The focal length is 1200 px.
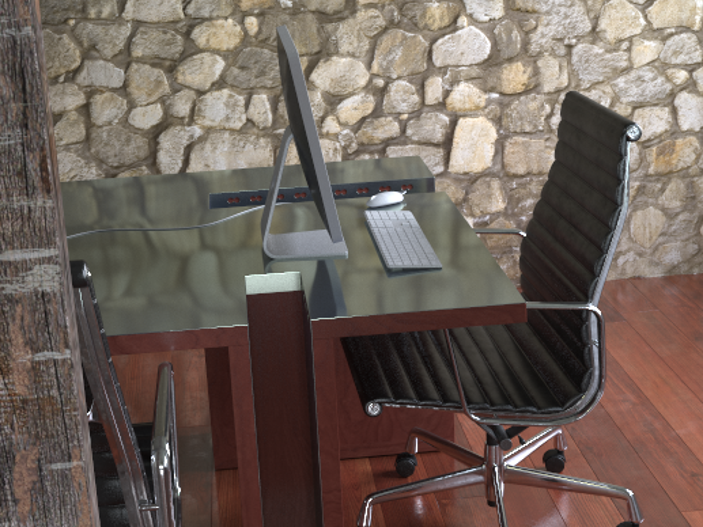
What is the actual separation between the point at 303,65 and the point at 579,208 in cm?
178

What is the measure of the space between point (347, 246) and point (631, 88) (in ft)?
6.73

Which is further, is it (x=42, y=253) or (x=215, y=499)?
(x=215, y=499)

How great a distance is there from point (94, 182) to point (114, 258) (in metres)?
0.77

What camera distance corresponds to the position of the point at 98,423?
1928 millimetres

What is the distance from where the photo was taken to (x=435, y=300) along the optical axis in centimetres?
239

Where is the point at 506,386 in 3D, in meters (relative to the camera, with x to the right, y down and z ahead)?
(0.34, 0.27, 2.71)

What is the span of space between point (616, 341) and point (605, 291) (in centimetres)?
49

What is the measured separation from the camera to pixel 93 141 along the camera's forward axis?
4.28m

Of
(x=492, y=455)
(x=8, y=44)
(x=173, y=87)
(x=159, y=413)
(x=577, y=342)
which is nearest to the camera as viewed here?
(x=8, y=44)

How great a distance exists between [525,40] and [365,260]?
1947 mm

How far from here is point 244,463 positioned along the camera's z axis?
2403mm

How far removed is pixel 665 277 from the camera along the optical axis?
465cm

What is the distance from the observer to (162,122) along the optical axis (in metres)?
4.28

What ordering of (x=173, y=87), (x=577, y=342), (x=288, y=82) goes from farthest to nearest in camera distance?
(x=173, y=87) → (x=577, y=342) → (x=288, y=82)

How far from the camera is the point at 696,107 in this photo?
14.7 feet

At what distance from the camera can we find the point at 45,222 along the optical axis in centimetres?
142

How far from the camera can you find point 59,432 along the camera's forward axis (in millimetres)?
1505

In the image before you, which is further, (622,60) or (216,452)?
(622,60)

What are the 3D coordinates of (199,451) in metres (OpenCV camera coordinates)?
(-0.43, 0.53, 3.43)

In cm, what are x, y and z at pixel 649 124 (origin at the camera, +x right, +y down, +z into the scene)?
(110, -52, 448)

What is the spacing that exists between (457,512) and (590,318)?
73 cm

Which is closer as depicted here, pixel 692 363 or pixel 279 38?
pixel 279 38
